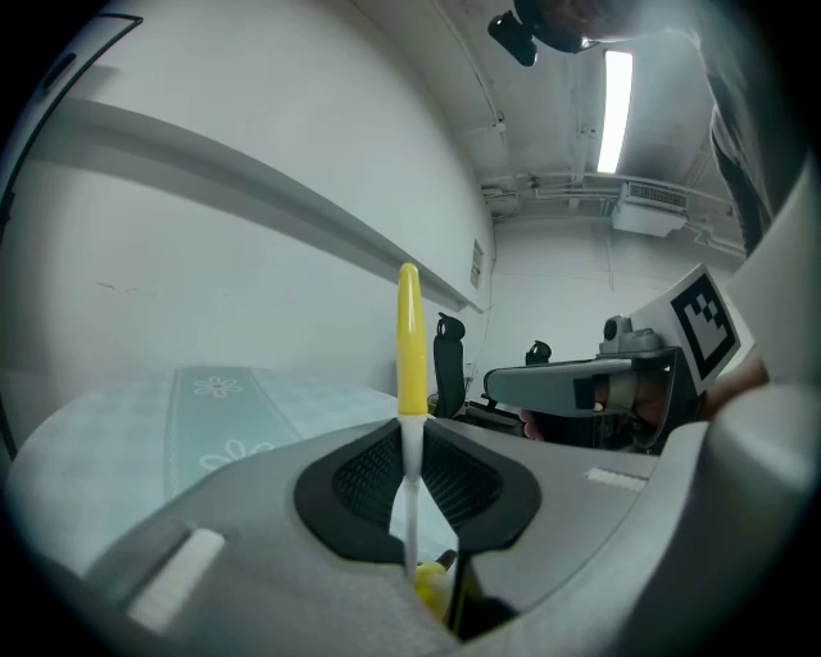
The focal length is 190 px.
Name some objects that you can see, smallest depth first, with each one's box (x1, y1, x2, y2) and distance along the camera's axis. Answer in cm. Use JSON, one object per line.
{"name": "black office chair", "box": [434, 313, 522, 435], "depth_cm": 123.0}
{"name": "black office chair", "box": [526, 340, 552, 366], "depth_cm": 172.7}

